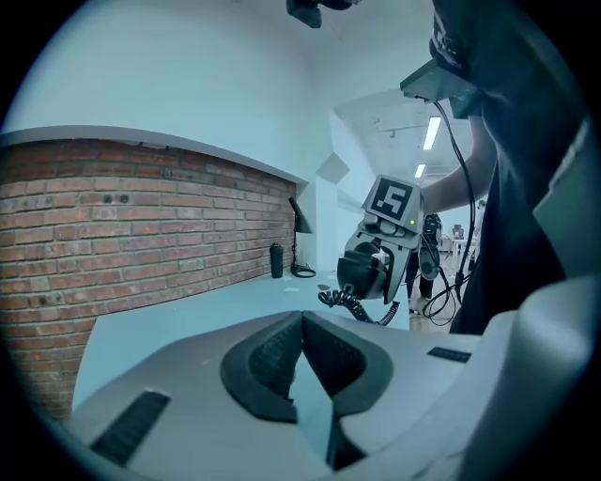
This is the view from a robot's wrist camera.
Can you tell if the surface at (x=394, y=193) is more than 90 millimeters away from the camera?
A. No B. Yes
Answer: B.
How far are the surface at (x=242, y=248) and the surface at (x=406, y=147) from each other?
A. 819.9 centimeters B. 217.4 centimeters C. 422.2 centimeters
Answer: C.
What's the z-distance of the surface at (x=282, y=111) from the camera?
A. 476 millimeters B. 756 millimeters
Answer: B.
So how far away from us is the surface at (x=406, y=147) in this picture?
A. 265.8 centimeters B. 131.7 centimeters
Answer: A.
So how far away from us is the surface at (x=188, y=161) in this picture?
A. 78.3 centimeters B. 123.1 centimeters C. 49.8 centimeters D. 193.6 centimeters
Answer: C.
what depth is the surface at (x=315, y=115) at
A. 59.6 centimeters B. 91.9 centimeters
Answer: B.
